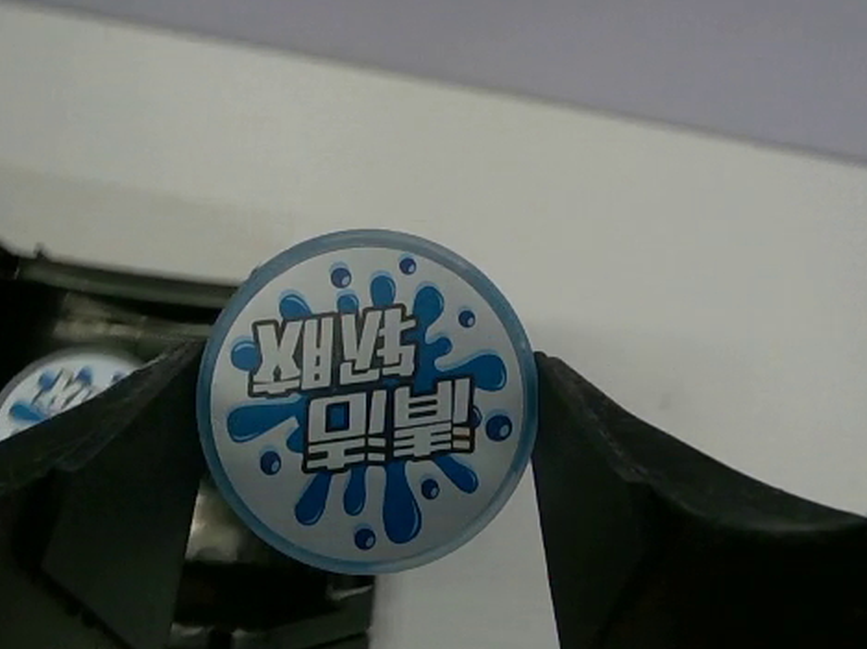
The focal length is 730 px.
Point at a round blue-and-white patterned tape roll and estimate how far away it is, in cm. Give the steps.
Location: (368, 407)
Opposite edges: (367, 232), (367, 572)
Span in the image = 572 - 232 = 340 px
True span ≈ 6.2 cm
Depth = focal length × true span / span in the image = 730 × 6.2 / 340 = 13.3 cm
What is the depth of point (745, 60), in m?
0.328
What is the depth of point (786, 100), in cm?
35.8
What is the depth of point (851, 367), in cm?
38.2
